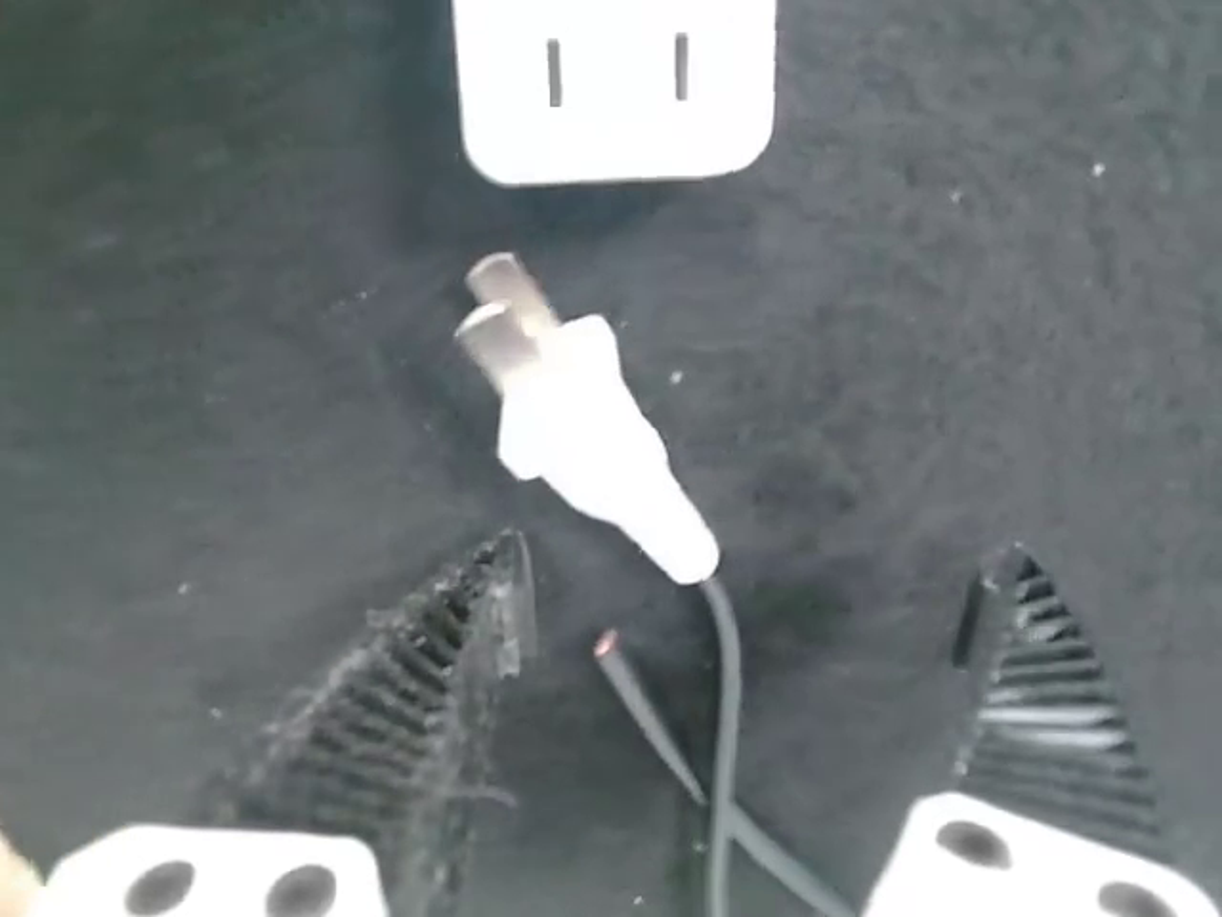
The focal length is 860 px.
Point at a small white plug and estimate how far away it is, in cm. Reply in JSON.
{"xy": [575, 428], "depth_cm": 11.4}
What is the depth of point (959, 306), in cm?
12.4
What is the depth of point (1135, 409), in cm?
13.7
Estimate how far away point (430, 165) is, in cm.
10.5
